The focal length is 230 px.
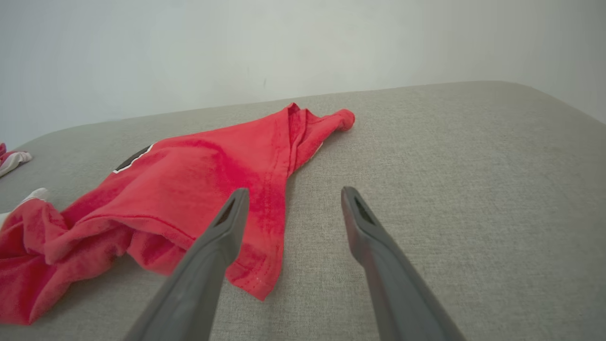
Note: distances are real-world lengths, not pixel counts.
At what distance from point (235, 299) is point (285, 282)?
0.113 ft

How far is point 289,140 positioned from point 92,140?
36.4 cm

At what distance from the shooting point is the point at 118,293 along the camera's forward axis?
0.544 ft

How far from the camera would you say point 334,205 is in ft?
0.639

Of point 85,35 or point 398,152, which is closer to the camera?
point 398,152

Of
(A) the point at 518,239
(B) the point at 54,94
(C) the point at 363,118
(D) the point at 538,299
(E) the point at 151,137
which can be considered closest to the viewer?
(D) the point at 538,299

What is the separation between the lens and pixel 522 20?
440 millimetres

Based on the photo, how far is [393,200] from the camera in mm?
191

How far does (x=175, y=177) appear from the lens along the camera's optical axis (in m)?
0.179

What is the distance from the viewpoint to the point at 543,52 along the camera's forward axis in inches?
18.46

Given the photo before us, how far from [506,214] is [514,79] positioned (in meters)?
0.543

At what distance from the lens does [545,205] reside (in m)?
0.171

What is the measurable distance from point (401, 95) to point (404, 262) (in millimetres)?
356

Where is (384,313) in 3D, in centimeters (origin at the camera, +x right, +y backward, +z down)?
(2.3, -6.6, 3.6)

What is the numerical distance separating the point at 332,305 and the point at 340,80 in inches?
20.72

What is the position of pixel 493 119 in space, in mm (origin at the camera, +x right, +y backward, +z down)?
(226, -270, -83)

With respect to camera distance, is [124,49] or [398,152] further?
[124,49]

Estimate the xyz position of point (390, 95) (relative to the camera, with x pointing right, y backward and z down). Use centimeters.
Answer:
(13.6, -36.2, -14.6)

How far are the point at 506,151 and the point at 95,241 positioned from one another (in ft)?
1.184

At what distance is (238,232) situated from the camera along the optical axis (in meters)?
0.092

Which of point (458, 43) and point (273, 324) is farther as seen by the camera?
point (458, 43)

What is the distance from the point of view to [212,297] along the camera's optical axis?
0.228 feet

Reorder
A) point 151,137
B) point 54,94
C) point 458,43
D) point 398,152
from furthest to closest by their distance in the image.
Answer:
point 54,94 → point 458,43 → point 151,137 → point 398,152
